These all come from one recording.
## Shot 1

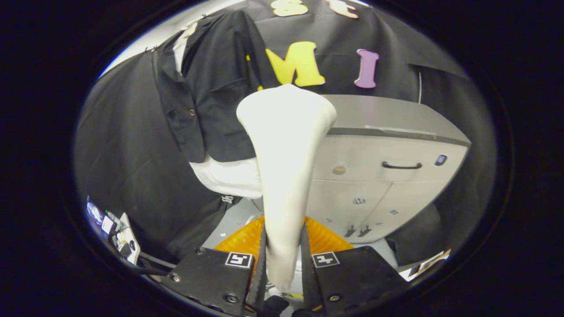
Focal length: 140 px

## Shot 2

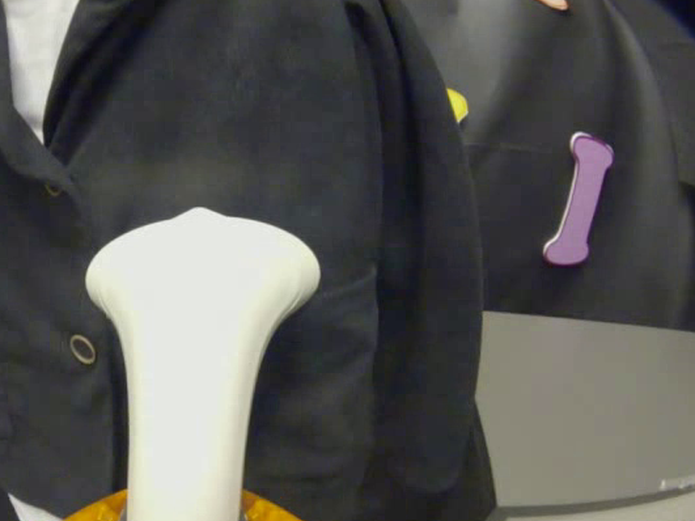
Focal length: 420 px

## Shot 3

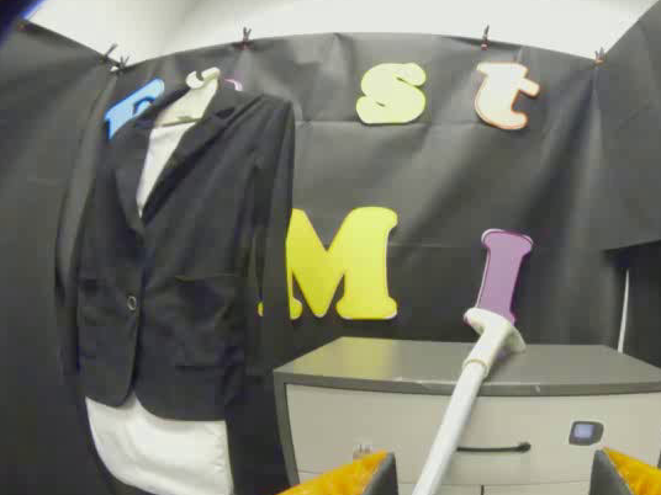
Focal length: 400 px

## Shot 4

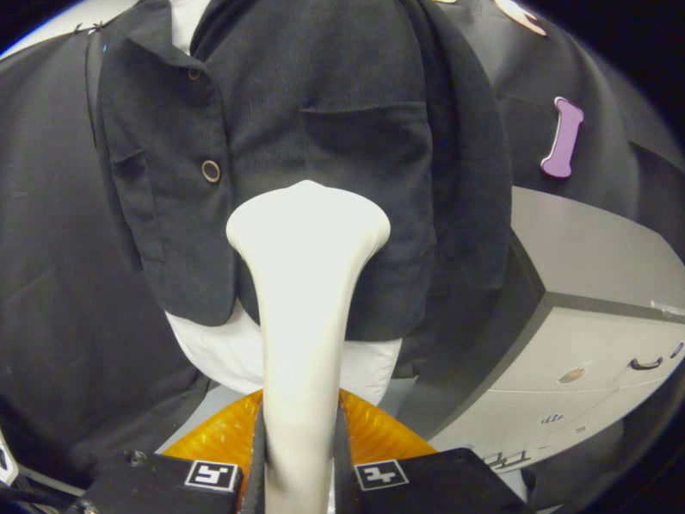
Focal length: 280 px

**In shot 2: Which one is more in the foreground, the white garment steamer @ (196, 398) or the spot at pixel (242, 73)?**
Comparing how far the white garment steamer @ (196, 398) and the spot at pixel (242, 73) are from the camera, the nearer is the white garment steamer @ (196, 398).

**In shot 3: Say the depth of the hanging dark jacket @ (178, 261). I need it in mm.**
The camera sees the hanging dark jacket @ (178, 261) at a depth of 625 millimeters.

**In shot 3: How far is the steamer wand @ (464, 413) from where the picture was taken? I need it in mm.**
From the lens, the steamer wand @ (464, 413) is about 360 millimeters away.

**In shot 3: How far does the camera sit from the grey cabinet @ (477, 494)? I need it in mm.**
From where the picture was taken, the grey cabinet @ (477, 494) is about 383 millimeters away.

